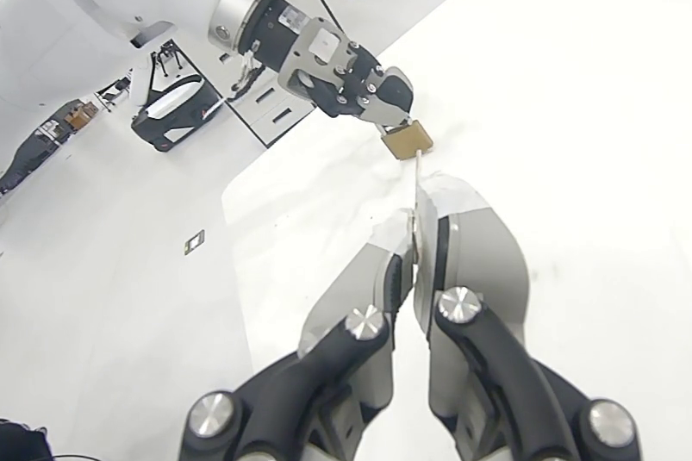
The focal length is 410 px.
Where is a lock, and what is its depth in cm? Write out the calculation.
Position in the image: (406, 140)
Endpoints: (388, 149), (427, 132)
Size in the image = √((427 − 388)² + (149 − 132)²) = 43 px
Physical size ≈ 4.3 cm
Distance = focal length × physical size / size in the image = 410 × 4.3 / 43 = 41.0 cm
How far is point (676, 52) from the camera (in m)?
0.34
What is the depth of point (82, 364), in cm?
213.7
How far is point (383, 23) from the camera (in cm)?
308.3
